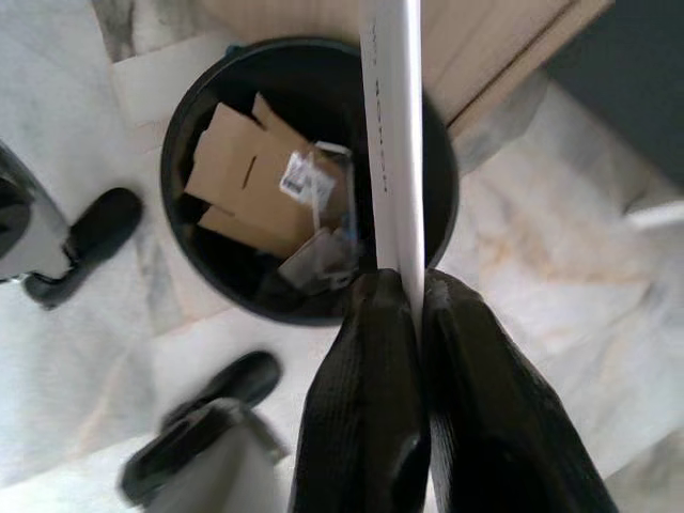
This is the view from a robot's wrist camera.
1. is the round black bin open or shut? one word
Open
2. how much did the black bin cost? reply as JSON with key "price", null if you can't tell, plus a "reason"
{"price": null, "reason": "can't tell the cost from the photo"}
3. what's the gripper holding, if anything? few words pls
a thin white item with small dark print
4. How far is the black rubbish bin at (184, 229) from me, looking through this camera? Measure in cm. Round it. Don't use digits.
forty-two centimetres
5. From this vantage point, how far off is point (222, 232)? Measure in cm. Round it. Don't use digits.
forty-nine centimetres
